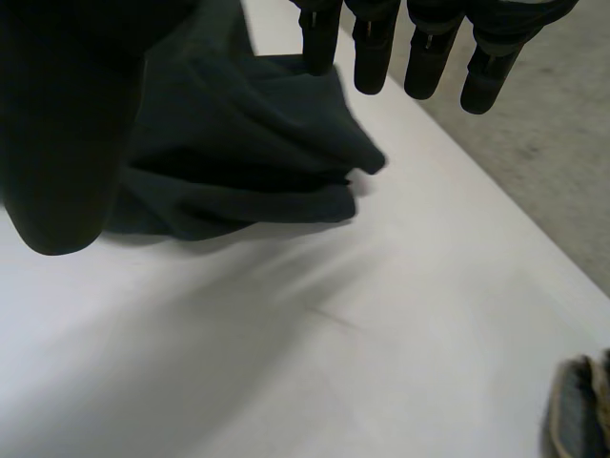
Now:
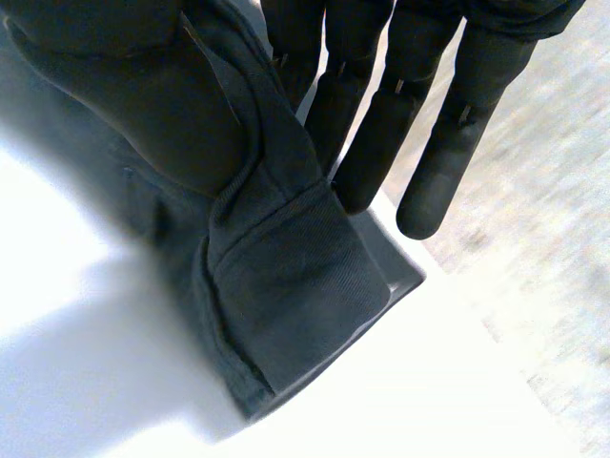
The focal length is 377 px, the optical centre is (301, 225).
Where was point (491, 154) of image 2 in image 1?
[537, 71]
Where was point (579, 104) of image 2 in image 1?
out of view
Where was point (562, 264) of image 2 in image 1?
out of view
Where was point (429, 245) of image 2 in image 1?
[488, 161]
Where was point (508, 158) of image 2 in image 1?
[554, 72]
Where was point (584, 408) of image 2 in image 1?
out of view
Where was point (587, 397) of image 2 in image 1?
out of view
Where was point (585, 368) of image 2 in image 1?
out of view
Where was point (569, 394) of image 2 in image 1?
out of view
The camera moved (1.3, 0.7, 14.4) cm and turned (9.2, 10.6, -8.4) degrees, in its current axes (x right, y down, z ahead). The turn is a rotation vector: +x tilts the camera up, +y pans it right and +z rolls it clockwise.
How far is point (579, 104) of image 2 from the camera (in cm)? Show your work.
In image 1: out of view, so can't triangulate
Estimated depth ~ 45.2 cm
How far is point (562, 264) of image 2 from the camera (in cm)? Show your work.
In image 1: out of view, so can't triangulate
Estimated depth ~ 48.4 cm
